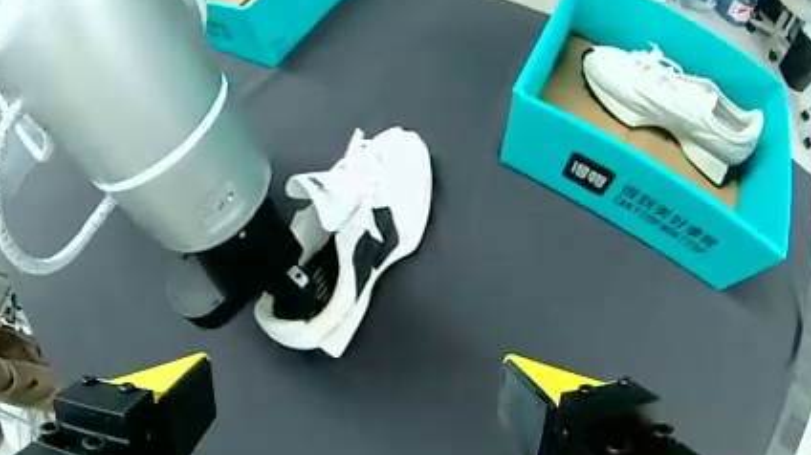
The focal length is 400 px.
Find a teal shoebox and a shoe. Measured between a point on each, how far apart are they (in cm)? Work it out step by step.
Teal shoebox: at (683, 205), depth ≈ 31.8 cm
Shoe: at (373, 209), depth ≈ 44.6 cm
Difference in the image plane ≈ 32.1 cm
Depth difference = 44.6 - 31.8 = 12.8 cm
Distance = √(difference in the image plane² + depth difference²) = √(32.1² + 12.8²) = 34.6 cm
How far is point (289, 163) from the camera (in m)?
0.560
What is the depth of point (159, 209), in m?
0.201
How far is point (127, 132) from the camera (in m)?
0.163
